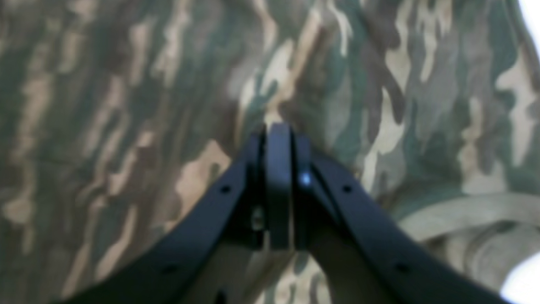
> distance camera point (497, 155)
Approximately 17.8 cm.
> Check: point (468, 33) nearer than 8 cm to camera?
no
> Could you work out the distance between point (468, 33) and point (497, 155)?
roughly 8.2 cm
